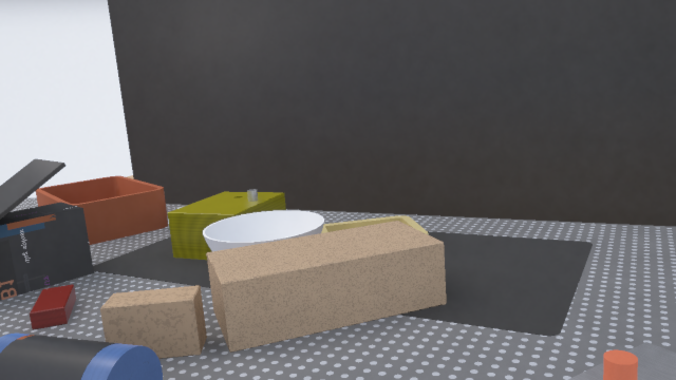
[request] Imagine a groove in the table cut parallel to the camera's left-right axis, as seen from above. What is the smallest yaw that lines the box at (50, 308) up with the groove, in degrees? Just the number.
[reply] 73
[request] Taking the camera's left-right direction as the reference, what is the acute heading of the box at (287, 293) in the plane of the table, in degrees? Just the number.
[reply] 20
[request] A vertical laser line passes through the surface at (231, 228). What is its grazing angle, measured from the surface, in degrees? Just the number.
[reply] 22
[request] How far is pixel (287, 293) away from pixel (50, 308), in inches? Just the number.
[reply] 8.0
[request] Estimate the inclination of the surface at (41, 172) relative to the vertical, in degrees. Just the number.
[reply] 59
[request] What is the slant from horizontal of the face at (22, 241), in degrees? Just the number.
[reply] 90
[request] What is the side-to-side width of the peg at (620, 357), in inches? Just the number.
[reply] 0.6
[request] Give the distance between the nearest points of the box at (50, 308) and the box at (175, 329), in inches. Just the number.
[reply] 3.0
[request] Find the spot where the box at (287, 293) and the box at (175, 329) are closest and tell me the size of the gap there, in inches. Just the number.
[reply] 0.4
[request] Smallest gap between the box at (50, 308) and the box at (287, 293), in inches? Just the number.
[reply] 4.6
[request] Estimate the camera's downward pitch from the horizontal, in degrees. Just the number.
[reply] 11
